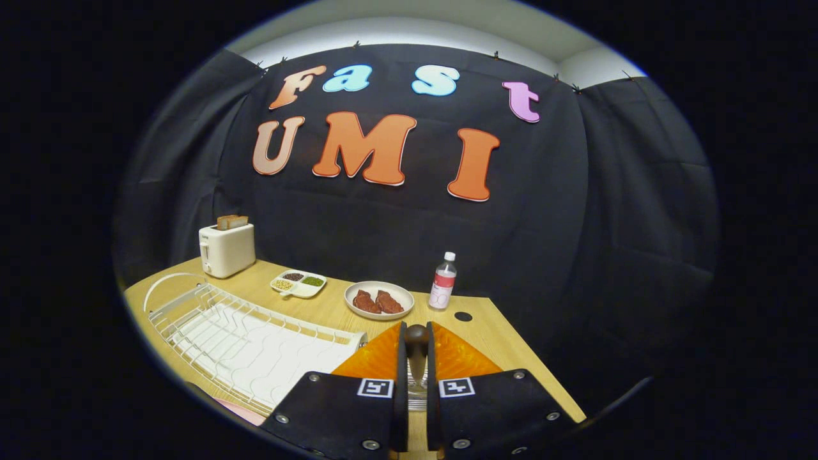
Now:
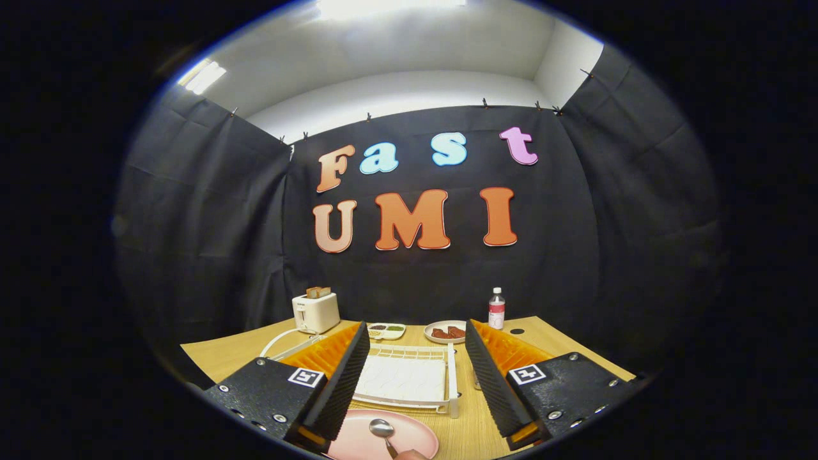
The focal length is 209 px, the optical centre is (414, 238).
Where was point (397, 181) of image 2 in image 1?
[359, 102]
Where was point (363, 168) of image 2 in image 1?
[326, 87]
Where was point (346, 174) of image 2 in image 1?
[306, 91]
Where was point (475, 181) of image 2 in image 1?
[456, 117]
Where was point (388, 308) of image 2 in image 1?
[315, 251]
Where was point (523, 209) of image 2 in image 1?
[506, 165]
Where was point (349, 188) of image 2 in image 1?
[304, 105]
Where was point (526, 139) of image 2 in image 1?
[532, 98]
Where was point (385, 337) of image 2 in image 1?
[296, 292]
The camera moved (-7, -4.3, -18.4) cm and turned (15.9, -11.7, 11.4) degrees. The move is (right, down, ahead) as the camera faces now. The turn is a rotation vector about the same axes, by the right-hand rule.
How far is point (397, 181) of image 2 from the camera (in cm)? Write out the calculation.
Match in image 1: (359, 102)
Lens distortion: too large to triangulate
Depth by eye: about 94.7 cm
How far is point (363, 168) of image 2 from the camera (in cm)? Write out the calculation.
Match in image 1: (326, 87)
Lens distortion: too large to triangulate
Depth by eye: about 100.0 cm
